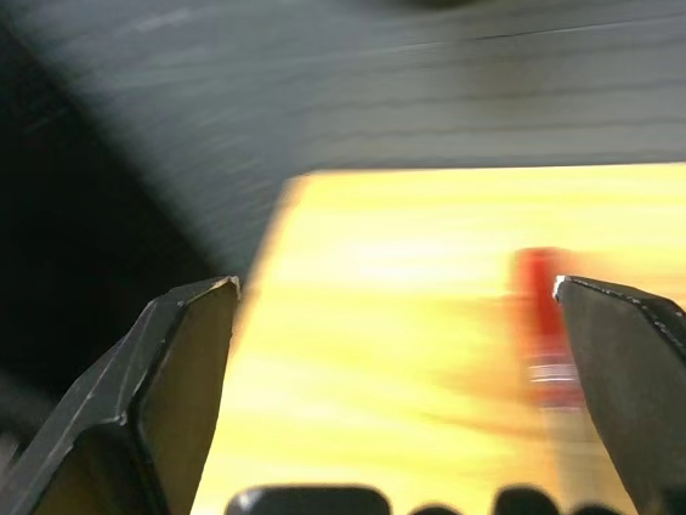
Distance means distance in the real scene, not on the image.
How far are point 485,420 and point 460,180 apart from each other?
0.173m

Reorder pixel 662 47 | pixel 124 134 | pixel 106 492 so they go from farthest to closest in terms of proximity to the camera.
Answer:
pixel 124 134 > pixel 662 47 > pixel 106 492

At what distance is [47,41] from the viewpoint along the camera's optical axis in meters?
0.394

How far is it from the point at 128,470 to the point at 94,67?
43.0 cm

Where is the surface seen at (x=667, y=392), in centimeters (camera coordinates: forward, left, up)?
(6.9, -4.8, -2.0)

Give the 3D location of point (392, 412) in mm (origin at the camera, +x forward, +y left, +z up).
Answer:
(257, -27, -84)

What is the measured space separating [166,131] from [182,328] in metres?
0.420

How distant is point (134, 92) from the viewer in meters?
0.417

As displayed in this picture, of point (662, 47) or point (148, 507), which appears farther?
point (662, 47)

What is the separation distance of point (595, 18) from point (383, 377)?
22.9cm

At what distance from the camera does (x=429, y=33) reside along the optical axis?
28.8 centimetres

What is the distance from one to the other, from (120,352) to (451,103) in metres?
0.303

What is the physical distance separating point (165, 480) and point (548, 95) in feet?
1.009

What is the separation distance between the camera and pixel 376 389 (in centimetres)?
26.9

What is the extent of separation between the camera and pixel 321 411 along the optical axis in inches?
10.72

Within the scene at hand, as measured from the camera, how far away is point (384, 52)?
0.310m

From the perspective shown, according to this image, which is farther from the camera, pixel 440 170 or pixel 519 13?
pixel 440 170

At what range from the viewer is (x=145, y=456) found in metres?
0.063

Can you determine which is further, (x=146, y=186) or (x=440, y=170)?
(x=146, y=186)

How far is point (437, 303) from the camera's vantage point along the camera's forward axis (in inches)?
11.44

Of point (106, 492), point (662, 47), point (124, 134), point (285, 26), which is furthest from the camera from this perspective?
point (124, 134)

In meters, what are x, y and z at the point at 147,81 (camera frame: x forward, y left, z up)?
(0.401, 0.164, 0.147)

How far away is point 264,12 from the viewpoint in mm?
315
